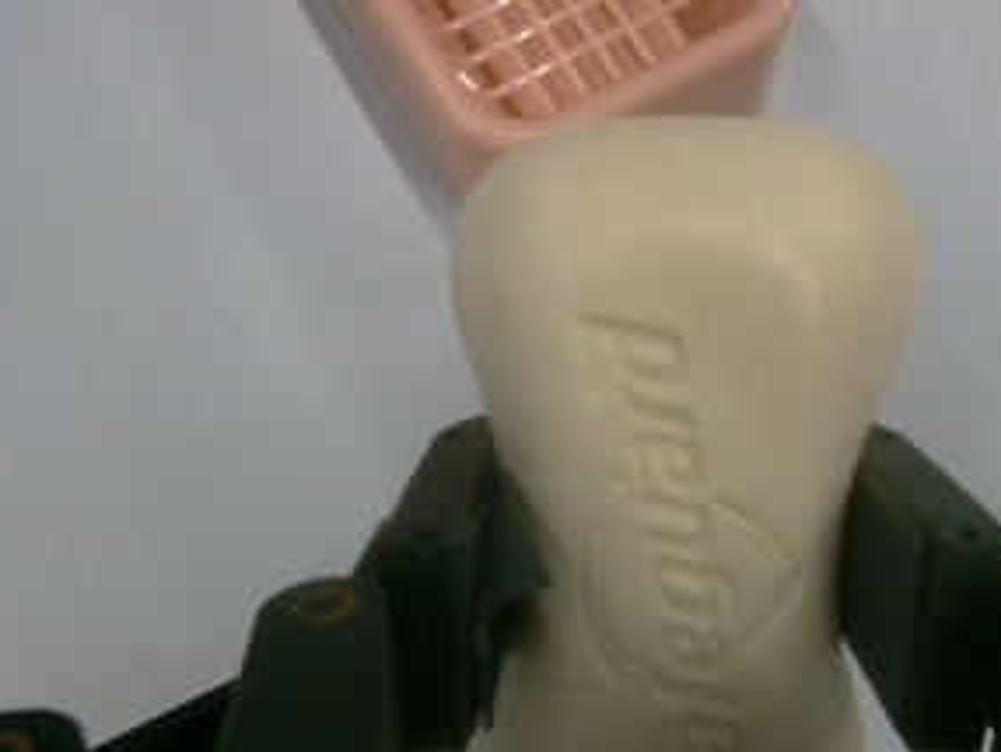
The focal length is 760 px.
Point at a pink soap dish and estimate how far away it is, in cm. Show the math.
Position in the image: (502, 68)
Endpoints: (400, 97), (761, 97)
Apparent size = 761 - 400 = 361 px
True size ≈ 8.6 cm
Depth = focal length × true size / apparent size = 760 × 8.6 / 361 = 18.1 cm
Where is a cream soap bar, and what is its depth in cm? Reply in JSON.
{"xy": [687, 246], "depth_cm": 7.5}
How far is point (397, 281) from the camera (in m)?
0.178
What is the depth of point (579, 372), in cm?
7.8
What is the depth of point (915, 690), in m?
0.075
